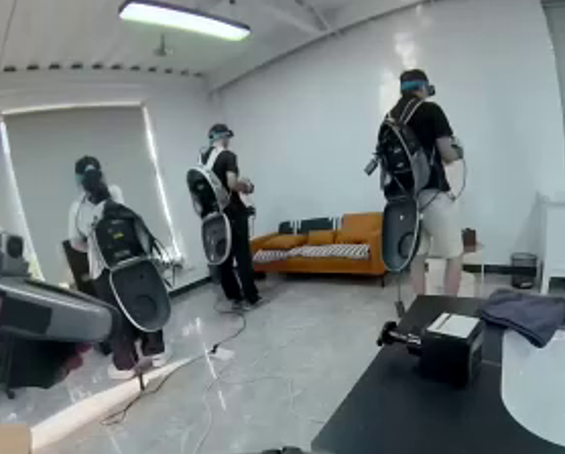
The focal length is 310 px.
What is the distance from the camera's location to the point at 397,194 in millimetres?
1781

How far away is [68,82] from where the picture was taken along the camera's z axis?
288.1 centimetres

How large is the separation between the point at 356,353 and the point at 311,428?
0.679 m

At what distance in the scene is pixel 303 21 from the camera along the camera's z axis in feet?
9.753

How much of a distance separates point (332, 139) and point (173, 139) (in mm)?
1978

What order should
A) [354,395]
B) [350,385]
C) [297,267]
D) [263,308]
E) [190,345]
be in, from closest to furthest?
[354,395]
[350,385]
[190,345]
[263,308]
[297,267]

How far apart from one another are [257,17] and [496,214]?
3.044m

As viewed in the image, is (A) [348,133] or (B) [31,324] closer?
(B) [31,324]

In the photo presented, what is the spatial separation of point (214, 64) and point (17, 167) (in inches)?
105.28

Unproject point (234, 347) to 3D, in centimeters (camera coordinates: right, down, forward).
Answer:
(-35.3, 86.1, 209.5)

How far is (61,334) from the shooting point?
17.1cm

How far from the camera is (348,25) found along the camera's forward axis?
3.088 metres

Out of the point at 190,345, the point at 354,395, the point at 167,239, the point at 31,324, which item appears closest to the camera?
the point at 31,324

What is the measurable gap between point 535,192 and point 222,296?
3.280 m

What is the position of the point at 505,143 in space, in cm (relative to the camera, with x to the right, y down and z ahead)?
(198.7, -83.7, 247.0)

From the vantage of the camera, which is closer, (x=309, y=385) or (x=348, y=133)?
(x=309, y=385)

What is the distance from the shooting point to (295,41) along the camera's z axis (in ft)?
11.296

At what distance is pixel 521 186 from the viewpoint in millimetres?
2418

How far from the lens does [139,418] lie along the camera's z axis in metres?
1.394

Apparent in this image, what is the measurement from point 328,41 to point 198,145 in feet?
6.782

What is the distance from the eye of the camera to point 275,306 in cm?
278.1

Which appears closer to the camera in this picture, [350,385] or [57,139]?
[350,385]

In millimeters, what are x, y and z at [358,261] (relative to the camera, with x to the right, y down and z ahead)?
(727, 316, 2874)
